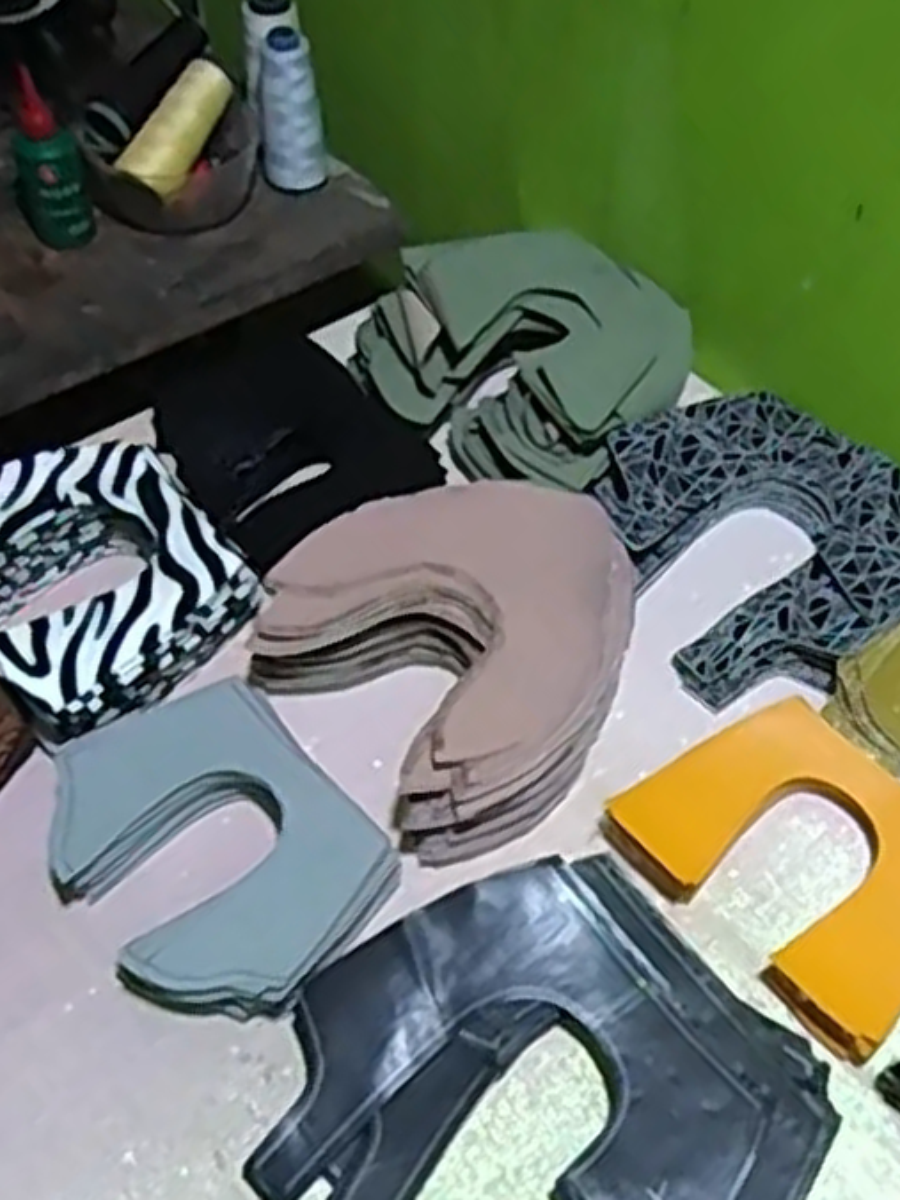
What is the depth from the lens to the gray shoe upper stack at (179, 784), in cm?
57.2
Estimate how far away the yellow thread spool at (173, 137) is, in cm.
87.5
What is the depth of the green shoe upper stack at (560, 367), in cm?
76.3
